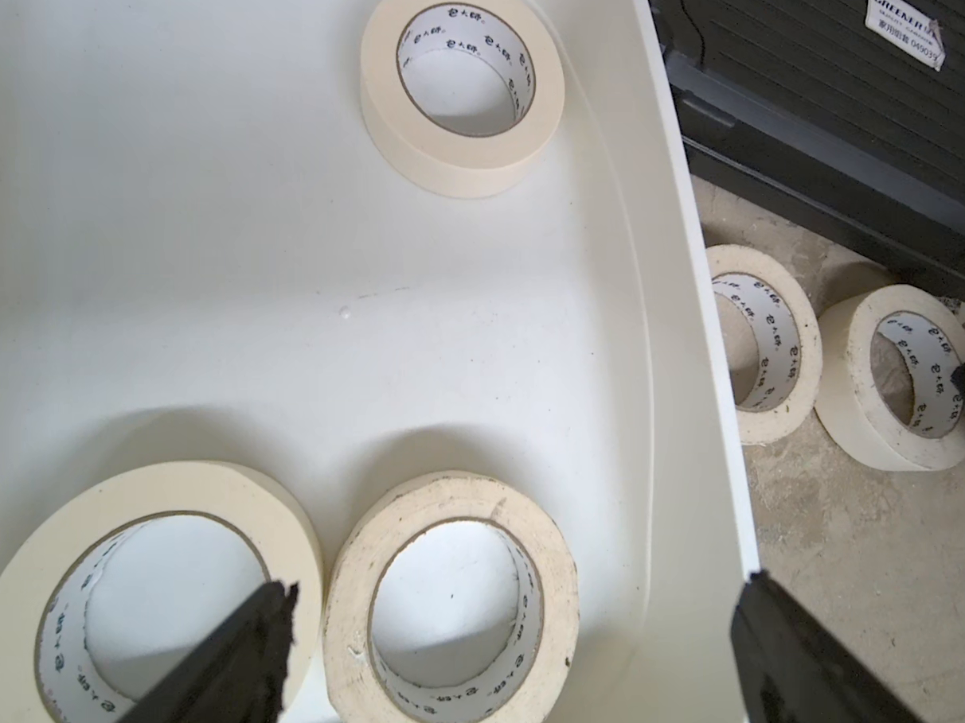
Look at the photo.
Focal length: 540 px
Q: From the wrist camera view, is the art tape roll located at column 464, row 148 on the gripper's left side? Write 1 for yes and 0 for no.
A: 1
Q: Where is the art tape roll located at column 464, row 148 vertically relative to where my hand is pointing, in the wrist camera image?
A: up by 3.0 cm
Q: How far must I push the gripper forward so the fingertips line up with the art tape roll located at column 464, row 148?
A: 23.5 cm
